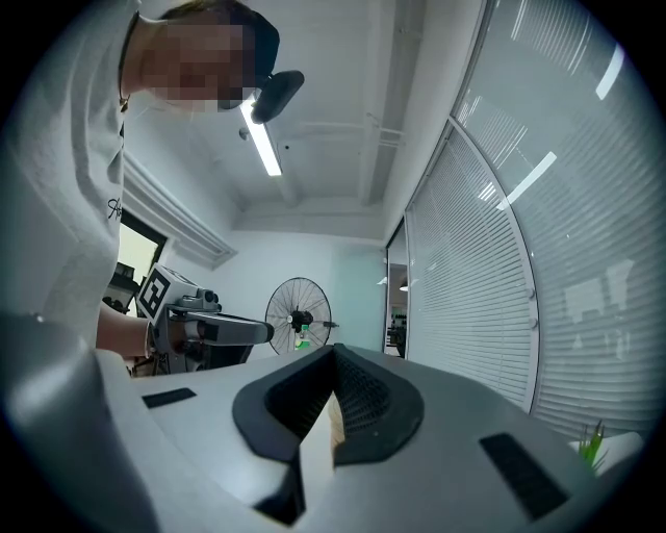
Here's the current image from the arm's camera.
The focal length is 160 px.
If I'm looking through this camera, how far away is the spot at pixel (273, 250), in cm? 259
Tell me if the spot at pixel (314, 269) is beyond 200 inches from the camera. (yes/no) No.
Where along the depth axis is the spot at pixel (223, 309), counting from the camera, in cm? 229
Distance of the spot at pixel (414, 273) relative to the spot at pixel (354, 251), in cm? 126
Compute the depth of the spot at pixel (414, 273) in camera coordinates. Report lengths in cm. 135
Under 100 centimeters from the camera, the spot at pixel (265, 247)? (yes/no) No.
